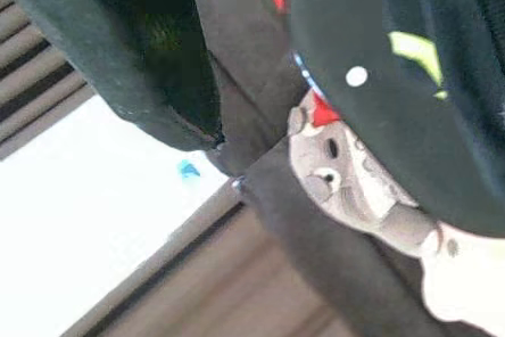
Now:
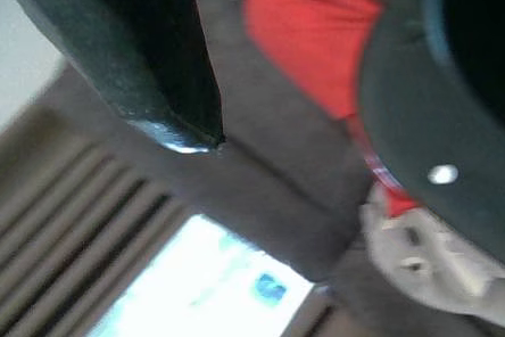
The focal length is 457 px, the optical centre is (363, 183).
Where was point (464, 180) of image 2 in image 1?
[373, 87]
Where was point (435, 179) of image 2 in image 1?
[349, 81]
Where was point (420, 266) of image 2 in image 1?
[332, 179]
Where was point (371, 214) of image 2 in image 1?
[297, 119]
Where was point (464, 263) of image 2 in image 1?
[373, 183]
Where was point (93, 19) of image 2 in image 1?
on the gripper
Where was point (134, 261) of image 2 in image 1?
[41, 114]
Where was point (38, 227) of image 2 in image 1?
out of view
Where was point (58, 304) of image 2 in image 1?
out of view
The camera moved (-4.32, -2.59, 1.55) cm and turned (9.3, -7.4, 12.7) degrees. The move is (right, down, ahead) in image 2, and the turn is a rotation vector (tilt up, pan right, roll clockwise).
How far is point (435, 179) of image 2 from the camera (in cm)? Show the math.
Same point in image 1: (349, 81)
Lens distortion: small
With the camera's turn undone = (349, 81) rotated by (-9.3, 7.4, -12.7) degrees = (394, 155)
Disparity in x = 394 − 435 = -41 px
Pixels from centre = 394 − 363 = 31 px
Depth = (focal length × move right − pixels from centre × move ahead) ÷ disparity = (457 × (-4.32) − 31 × 1.55) ÷ (-41) = (-1974.24 − 48.05) ÷ (-41) = -2022.29 ÷ (-41) = 49.3 cm
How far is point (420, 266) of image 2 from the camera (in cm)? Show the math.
Same point in image 1: (332, 179)
Lens distortion: small
With the camera's turn undone = (332, 179) rotated by (-9.3, 7.4, -12.7) degrees = (399, 254)
Disparity in x = 399 − 420 = -21 px
Pixels from centre = 399 − 363 = 36 px
Depth = (focal length × move right − pixels from centre × move ahead) ÷ disparity = (457 × (-4.32) − 36 × 1.55) ÷ (-21) = (-1974.24 − 55.8) ÷ (-21) = -2030.04 ÷ (-21) = 96.7 cm
